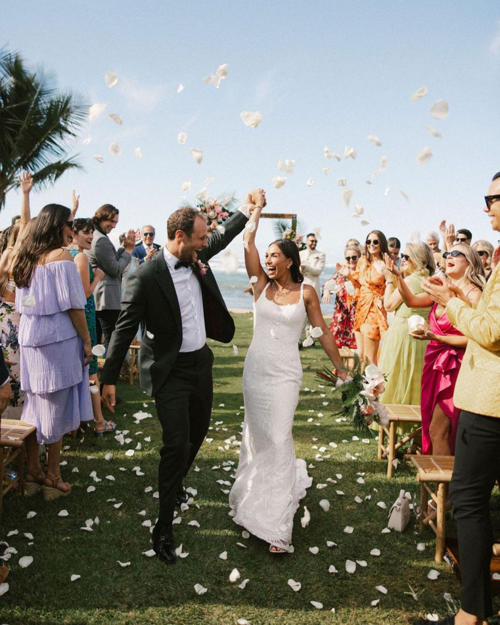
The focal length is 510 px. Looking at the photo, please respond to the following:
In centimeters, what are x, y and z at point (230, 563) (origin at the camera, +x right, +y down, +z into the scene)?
(-14, 175, 352)

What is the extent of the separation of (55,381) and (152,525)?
4.63 ft

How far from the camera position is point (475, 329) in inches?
98.4

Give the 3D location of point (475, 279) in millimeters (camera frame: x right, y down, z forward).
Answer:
(1782, -258, 4012)

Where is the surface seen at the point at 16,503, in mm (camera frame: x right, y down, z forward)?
(-1956, 1596, 4242)

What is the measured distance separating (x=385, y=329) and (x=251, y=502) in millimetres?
4256

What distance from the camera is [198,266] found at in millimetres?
3902

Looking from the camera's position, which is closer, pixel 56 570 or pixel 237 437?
pixel 56 570

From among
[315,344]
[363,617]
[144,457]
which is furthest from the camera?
[315,344]

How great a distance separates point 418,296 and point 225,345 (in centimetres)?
899

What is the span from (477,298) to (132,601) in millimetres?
3186

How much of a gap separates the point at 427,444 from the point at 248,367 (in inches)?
69.1

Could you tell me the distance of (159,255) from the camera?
3.83 meters

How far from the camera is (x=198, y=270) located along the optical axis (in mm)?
3943

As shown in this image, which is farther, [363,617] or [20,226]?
[20,226]

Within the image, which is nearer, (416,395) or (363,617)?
(363,617)

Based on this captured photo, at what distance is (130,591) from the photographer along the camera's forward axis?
318 centimetres

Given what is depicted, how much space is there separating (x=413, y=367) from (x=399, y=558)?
2598mm

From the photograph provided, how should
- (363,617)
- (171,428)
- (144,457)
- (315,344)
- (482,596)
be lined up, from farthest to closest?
(315,344) > (144,457) > (171,428) > (363,617) > (482,596)

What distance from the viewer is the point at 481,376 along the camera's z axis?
2.57m

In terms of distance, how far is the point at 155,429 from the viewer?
639 cm

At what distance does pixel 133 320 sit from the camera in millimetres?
3680

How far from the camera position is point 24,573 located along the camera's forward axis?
10.8ft
